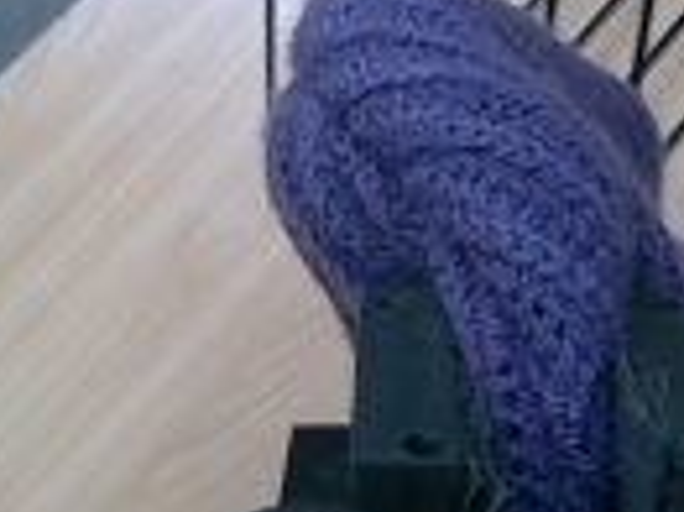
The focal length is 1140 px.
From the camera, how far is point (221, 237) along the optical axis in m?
0.46

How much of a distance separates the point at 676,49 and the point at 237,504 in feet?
0.80

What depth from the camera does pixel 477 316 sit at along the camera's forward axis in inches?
3.79

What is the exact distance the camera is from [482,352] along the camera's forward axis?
0.09 meters

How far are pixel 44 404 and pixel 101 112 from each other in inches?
6.02

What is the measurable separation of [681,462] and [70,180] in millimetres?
461

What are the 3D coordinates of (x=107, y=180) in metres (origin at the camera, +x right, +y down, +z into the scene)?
(-0.102, -0.033, 0.504)

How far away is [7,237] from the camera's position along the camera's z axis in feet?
1.65

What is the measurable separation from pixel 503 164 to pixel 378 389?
0.03 metres

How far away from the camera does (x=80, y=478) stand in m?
0.42

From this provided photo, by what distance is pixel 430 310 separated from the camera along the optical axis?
9.9 centimetres

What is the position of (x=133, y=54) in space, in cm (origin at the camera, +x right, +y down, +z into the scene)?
(-9.8, -9.5, 54.9)

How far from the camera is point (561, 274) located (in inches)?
3.80

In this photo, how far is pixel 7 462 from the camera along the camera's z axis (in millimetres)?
431

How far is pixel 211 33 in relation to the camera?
53.9cm

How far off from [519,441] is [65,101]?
0.48 m

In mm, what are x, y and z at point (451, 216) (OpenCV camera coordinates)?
(10, -4, 106)
